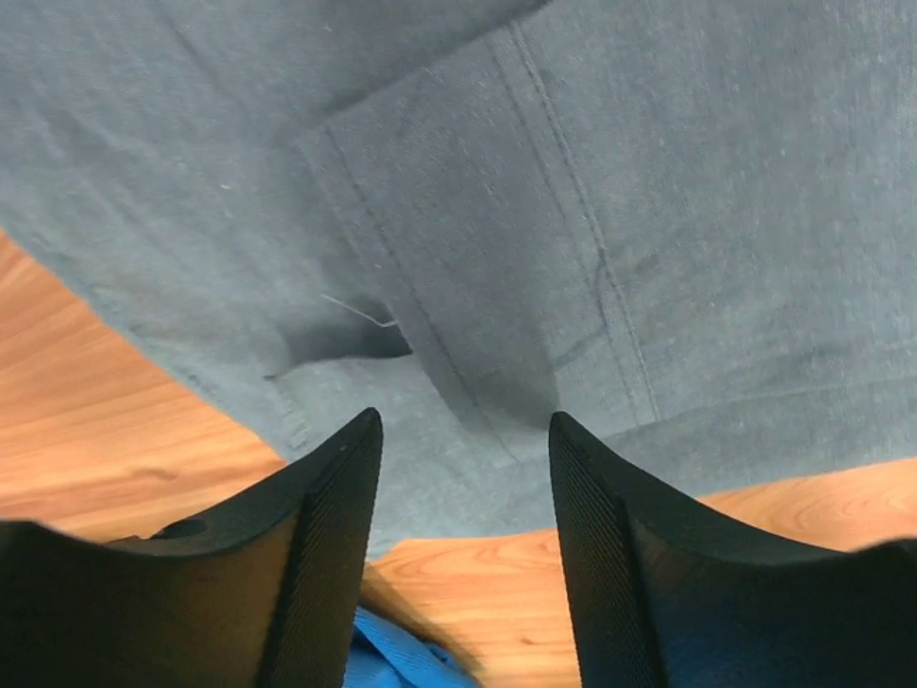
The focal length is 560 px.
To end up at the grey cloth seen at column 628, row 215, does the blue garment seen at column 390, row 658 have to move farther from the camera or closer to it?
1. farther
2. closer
2
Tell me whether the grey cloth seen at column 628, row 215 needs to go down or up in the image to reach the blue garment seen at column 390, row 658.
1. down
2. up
1
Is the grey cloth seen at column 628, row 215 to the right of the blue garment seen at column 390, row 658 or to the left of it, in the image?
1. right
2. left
1
